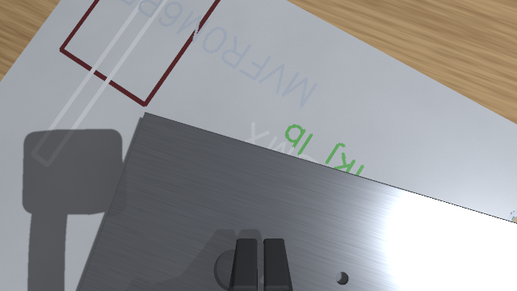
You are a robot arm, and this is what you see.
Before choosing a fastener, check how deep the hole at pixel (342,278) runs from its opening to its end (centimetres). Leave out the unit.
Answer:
0.5
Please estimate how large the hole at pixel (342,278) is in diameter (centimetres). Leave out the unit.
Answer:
0.5
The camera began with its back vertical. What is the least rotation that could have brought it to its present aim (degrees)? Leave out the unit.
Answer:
78
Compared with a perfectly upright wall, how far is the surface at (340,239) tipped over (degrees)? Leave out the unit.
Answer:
90
